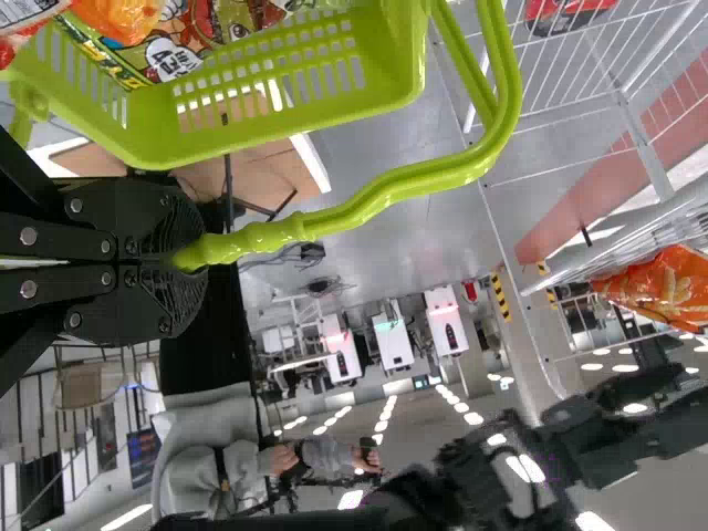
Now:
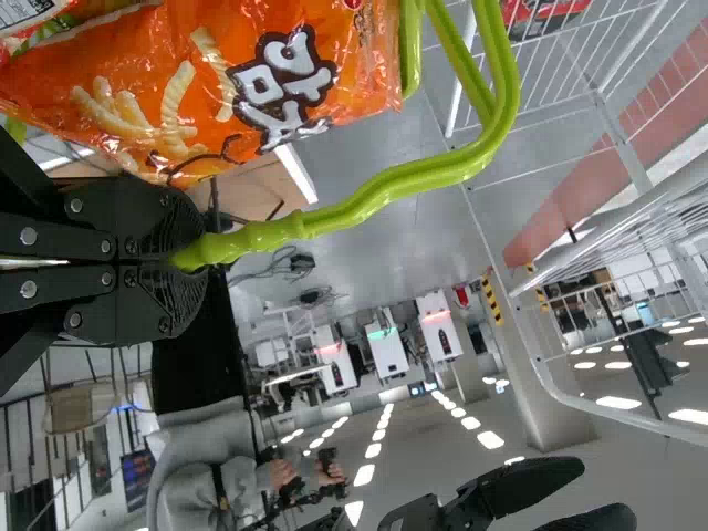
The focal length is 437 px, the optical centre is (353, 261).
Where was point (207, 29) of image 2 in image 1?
moved
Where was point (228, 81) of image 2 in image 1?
moved
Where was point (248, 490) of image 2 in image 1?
[249, 474]
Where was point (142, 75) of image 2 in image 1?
moved
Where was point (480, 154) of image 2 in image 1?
moved
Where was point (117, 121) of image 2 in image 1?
moved
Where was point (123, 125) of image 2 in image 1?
moved
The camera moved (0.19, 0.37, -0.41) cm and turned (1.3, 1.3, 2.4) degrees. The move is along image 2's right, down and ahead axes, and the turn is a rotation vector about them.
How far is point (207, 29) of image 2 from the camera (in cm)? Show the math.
Match in image 1: it moved, so can't triangulate
Estimated depth ~ 19.2 cm
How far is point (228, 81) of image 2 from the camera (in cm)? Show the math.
Match in image 1: it moved, so can't triangulate
Estimated depth ~ 20.6 cm
